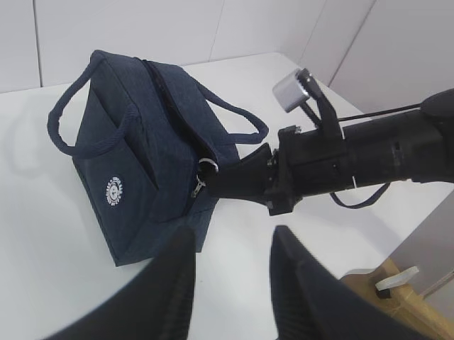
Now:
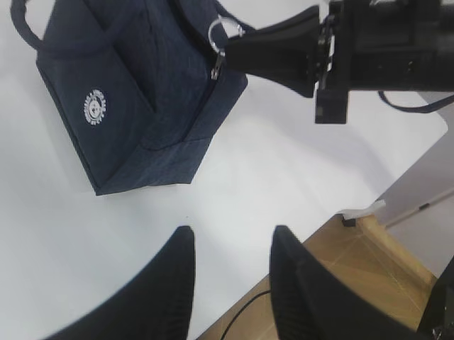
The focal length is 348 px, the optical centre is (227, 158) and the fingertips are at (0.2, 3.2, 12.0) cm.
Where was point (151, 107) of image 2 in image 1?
[154, 186]
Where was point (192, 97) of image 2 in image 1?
[183, 176]
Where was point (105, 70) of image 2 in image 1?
[121, 161]
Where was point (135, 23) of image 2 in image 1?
[134, 125]
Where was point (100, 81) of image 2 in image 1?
[117, 170]
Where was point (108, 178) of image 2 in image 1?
[125, 250]
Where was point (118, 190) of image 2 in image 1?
[135, 261]
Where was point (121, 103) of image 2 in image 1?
[133, 185]
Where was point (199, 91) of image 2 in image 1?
[189, 171]
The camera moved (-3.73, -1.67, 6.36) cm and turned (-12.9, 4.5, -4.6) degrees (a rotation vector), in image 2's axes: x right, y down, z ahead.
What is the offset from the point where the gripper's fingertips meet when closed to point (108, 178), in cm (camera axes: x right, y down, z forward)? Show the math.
Same point in image 1: (125, 250)
Lens distortion: small, but the parallax is too slight for a reliable depth
Depth ≈ 34.1 cm
Right of the camera = (x − centre x) × depth / focal length = (108 − 227) × 34.1 / 348 = -11.7 cm
Down from the camera = (y − centre y) × depth / focal length = (178 − 158) × 34.1 / 348 = 2.0 cm
From the fingertips = (right, down, depth) − fingertips = (-11.7, 2.0, 34.1) − (0.2, 3.2, 12.0) = (-11.9, -1.2, 22.1) cm
Between the fingers? no
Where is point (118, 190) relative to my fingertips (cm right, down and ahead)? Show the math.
Same point in image 1: (135, 261)
Lens distortion: small, but the parallax is too slight for a reliable depth
Depth ≈ 36.3 cm
Right of the camera ≈ -11.2 cm
Down from the camera ≈ 3.4 cm
From the fingertips = (right, down, depth) − fingertips = (-11.2, 3.4, 36.3) − (0.2, 3.2, 12.0) = (-11.4, 0.2, 24.3) cm
Between the fingers? no
